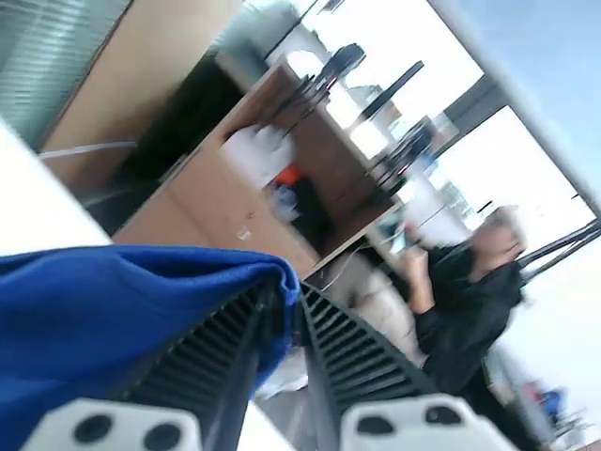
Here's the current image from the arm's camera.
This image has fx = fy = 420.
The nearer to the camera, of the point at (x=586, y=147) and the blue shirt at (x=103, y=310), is the blue shirt at (x=103, y=310).
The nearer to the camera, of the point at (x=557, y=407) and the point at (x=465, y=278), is the point at (x=465, y=278).
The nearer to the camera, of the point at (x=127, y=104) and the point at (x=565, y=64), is the point at (x=127, y=104).
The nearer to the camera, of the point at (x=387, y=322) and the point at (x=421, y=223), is the point at (x=387, y=322).
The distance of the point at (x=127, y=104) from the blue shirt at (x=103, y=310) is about 1.82 meters.
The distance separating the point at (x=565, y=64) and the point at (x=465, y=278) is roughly 1.16 meters.
